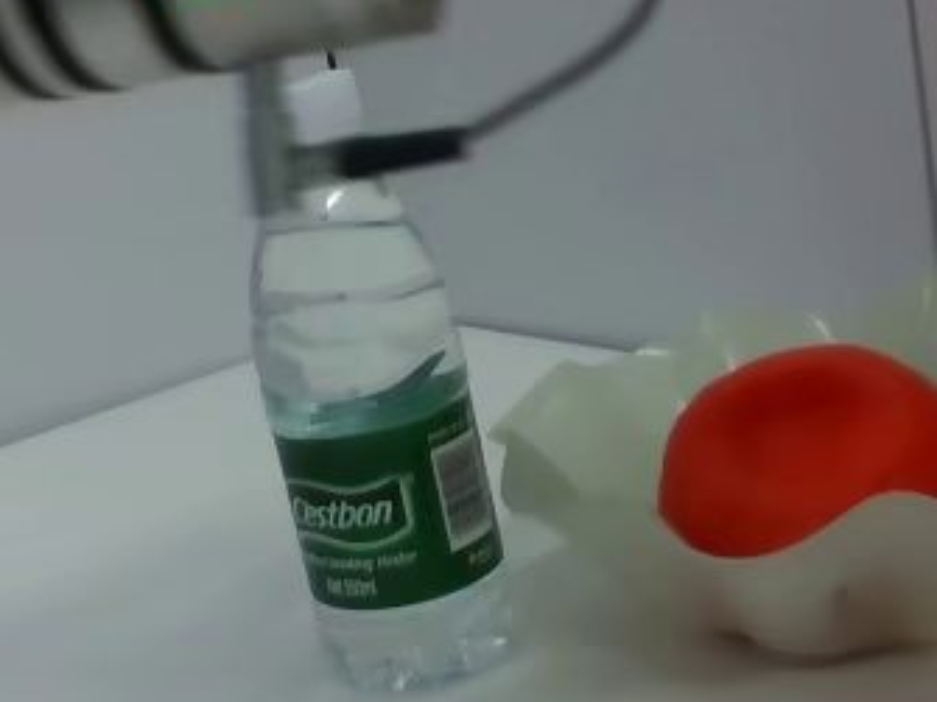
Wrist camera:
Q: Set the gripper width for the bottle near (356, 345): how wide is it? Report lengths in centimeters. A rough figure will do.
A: It's about 6 centimeters across.
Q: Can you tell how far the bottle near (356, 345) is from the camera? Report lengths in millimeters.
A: It's roughly 470 millimeters from the lens.
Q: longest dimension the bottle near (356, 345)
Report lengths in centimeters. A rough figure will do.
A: Around 15 centimeters, longest side.
